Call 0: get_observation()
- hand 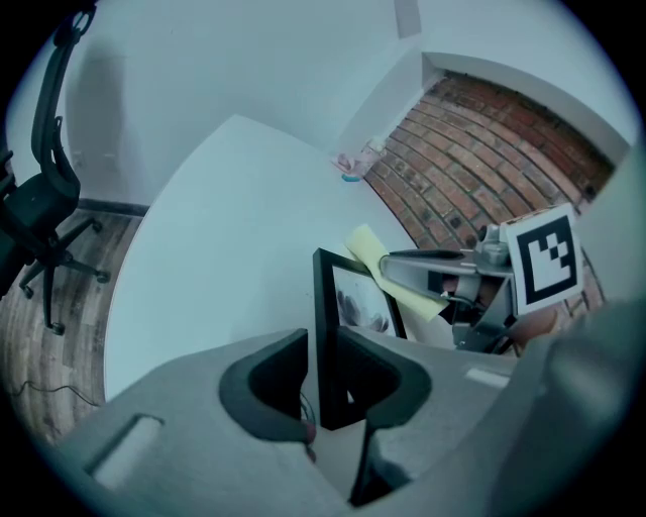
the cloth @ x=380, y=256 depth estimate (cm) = 18
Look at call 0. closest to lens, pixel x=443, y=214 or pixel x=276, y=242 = pixel x=276, y=242
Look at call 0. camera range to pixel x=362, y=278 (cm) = 17
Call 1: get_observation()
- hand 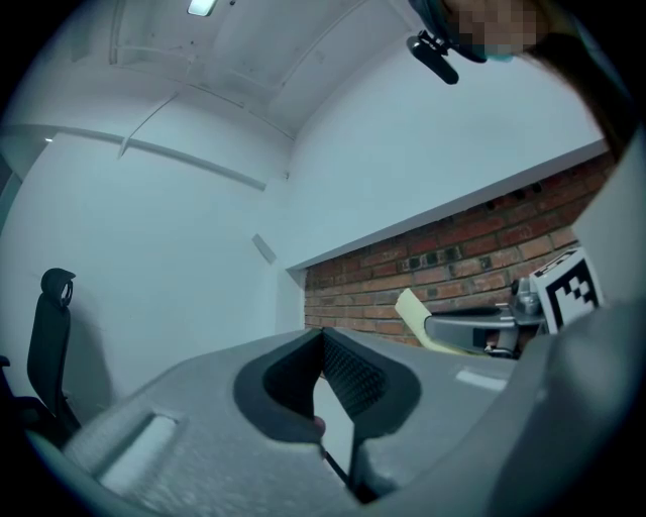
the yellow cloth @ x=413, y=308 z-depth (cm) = 19
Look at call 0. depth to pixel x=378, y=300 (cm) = 17
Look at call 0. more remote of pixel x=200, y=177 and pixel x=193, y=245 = pixel x=200, y=177
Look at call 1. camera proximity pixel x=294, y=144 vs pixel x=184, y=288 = pixel x=184, y=288
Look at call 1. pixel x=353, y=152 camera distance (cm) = 71
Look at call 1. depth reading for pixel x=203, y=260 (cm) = 81
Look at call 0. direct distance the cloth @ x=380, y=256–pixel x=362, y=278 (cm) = 4
